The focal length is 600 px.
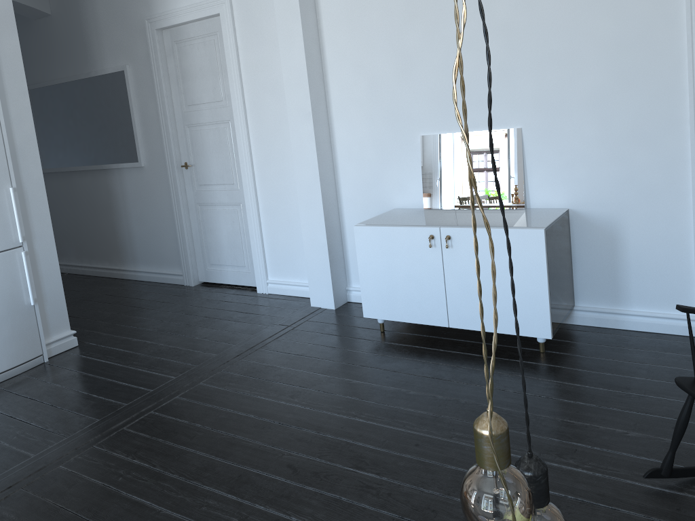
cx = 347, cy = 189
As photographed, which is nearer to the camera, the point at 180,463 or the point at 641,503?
the point at 641,503

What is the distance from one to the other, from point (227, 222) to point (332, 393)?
249cm

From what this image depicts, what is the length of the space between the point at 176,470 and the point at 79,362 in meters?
1.74

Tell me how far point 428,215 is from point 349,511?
507 cm

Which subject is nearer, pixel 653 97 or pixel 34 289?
pixel 653 97

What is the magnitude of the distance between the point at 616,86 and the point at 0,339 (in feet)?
13.3

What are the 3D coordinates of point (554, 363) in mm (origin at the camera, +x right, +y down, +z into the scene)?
(1112, 937, 3205)

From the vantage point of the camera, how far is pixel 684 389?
6.78 ft

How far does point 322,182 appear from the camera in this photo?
4.37 metres

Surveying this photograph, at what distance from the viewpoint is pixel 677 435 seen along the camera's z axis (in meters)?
2.13

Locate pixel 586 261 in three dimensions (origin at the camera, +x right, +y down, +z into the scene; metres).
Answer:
(1.44, 0.44, 3.62)

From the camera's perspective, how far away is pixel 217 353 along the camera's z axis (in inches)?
153

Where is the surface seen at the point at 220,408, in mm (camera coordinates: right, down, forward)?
(-666, 1148, 3126)

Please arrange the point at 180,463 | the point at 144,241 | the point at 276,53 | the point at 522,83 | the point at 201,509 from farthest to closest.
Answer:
the point at 144,241 > the point at 276,53 > the point at 522,83 > the point at 180,463 > the point at 201,509

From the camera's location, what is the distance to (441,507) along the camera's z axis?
218cm

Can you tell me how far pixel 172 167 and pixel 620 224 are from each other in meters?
3.77

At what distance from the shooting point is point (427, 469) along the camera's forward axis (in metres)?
2.42

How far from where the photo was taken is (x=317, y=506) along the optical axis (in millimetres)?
2261

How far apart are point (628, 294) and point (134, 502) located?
9.25ft

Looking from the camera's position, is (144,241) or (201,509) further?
(144,241)

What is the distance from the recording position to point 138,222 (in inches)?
232

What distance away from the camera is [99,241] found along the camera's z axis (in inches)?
248

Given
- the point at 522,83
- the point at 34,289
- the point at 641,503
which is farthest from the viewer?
the point at 34,289
